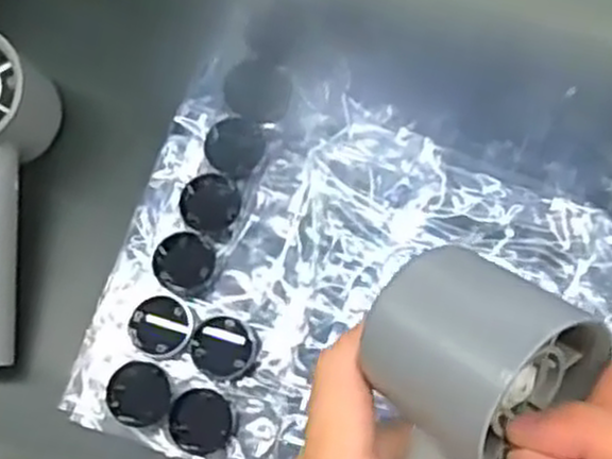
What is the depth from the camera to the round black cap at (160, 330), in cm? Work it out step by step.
Opposite edges: (128, 326), (192, 326)
Actual span across the view ≈ 3.0 cm
Span in the image = 192 − 128 = 64 px
Focal length ≈ 830 px
Distance from the camera = focal length × actual span / span in the image = 830 × 3.0 / 64 = 38.9 cm
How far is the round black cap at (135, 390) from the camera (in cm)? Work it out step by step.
Opposite edges: (138, 361), (138, 428)
Actual span across the view ≈ 3.1 cm
Span in the image = 428 − 361 = 67 px
Distance from the camera = focal length × actual span / span in the image = 830 × 3.1 / 67 = 38.4 cm
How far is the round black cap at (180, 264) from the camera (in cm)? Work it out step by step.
Opposite edges: (186, 231), (186, 296)
Actual span across the view ≈ 3.1 cm
Span in the image = 296 − 231 = 65 px
Distance from the camera = focal length × actual span / span in the image = 830 × 3.1 / 65 = 39.6 cm
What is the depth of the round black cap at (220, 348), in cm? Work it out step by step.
Opposite edges: (190, 348), (258, 348)
Actual span across the view ≈ 3.2 cm
Span in the image = 258 − 190 = 68 px
Distance from the camera = focal length × actual span / span in the image = 830 × 3.2 / 68 = 39.1 cm
